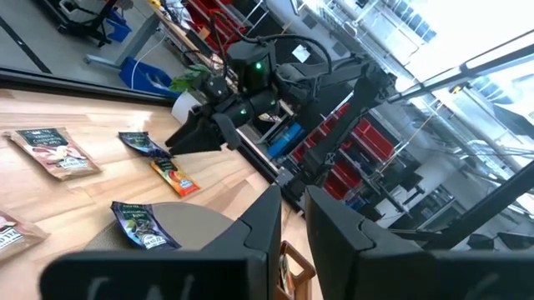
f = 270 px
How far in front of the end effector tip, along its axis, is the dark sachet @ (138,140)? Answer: Roughly 31.7 centimeters
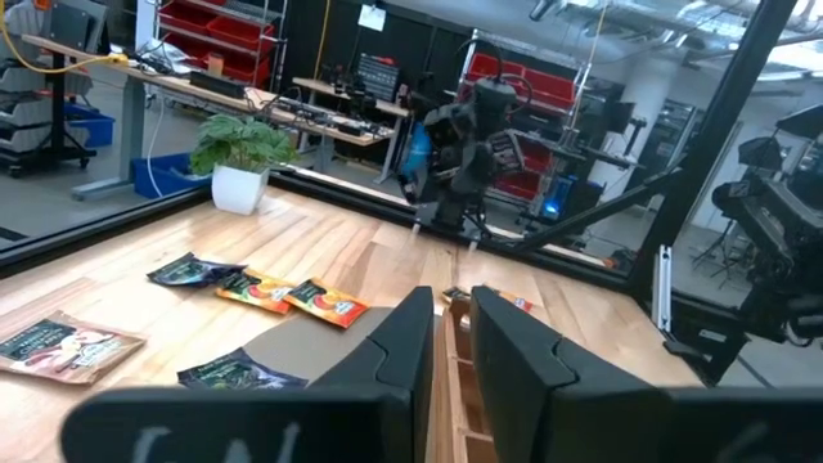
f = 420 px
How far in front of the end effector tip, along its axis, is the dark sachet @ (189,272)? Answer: Roughly 29.4 centimeters
